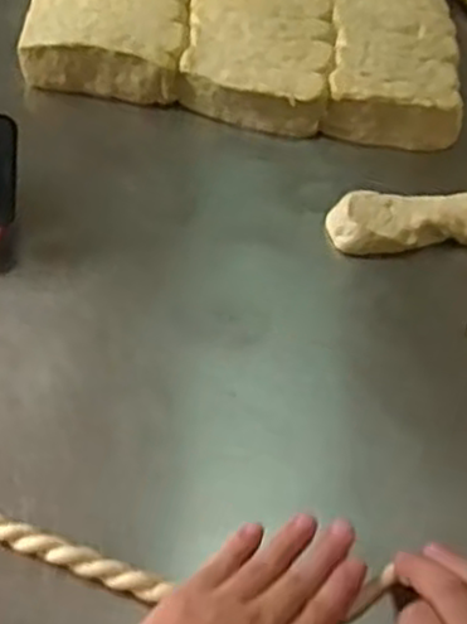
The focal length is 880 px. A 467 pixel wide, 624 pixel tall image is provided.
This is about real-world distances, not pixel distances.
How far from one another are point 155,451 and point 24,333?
0.13m

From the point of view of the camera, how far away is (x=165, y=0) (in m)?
0.77

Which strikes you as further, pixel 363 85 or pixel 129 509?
pixel 363 85

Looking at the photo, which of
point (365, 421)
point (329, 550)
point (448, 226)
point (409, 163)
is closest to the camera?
point (329, 550)

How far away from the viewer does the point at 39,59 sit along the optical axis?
2.442 feet

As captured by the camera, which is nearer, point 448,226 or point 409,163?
point 448,226

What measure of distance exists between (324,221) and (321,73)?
131mm

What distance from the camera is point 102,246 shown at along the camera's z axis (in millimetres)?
664

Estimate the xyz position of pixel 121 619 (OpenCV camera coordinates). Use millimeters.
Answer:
(-64, 176, 489)

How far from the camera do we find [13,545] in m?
0.50

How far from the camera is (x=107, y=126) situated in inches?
29.26

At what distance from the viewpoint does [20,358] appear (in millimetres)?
600

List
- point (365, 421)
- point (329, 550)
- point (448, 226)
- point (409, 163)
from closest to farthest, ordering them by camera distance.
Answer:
point (329, 550)
point (365, 421)
point (448, 226)
point (409, 163)

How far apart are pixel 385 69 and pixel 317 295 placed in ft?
0.69

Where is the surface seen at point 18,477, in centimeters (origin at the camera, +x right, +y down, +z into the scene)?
(-13.5, 10.4, 54.2)

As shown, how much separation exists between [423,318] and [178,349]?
182 mm

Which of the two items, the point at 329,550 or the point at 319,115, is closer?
the point at 329,550

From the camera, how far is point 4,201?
616mm

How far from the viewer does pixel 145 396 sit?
59.6 cm

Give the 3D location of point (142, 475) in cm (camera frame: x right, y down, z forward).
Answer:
(-5.8, 10.5, 55.8)

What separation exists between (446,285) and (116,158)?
0.912 feet

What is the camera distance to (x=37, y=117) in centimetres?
74.4

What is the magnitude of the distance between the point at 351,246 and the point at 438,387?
128 mm
